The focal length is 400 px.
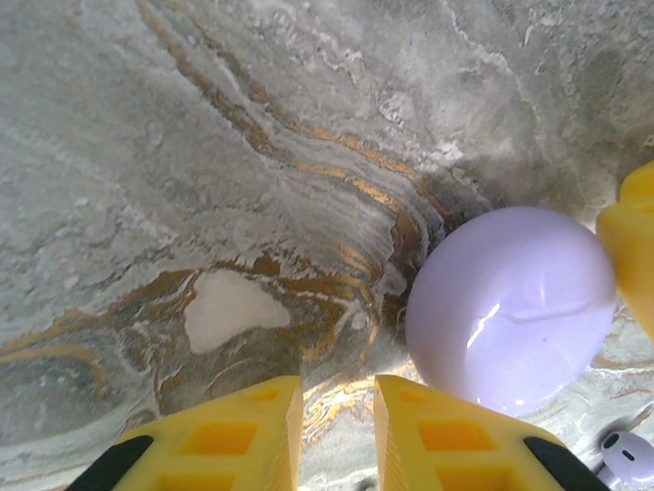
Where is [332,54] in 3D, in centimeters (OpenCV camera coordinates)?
(0.1, -3.5, 7.4)

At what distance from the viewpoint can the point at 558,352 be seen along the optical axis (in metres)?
0.09

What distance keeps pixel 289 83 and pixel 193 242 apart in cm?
3.6

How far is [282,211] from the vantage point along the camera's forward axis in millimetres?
82

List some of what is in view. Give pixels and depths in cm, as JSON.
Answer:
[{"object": "case", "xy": [511, 307], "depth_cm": 8.1}]

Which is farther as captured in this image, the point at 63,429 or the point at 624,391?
the point at 624,391

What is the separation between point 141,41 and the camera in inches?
2.58

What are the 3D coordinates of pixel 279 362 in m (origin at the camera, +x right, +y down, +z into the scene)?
(-0.011, 0.027, 0.094)

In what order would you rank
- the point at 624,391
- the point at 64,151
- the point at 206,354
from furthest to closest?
the point at 624,391
the point at 206,354
the point at 64,151

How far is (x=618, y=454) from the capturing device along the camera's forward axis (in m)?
0.14

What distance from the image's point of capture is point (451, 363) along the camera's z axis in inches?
3.34

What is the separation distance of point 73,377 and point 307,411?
53mm

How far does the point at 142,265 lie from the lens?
78mm

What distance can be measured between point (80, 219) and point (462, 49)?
80mm

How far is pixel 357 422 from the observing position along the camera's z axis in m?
0.11

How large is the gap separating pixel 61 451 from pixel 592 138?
0.14 m

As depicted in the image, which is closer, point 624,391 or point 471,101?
point 471,101

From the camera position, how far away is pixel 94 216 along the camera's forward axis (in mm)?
72
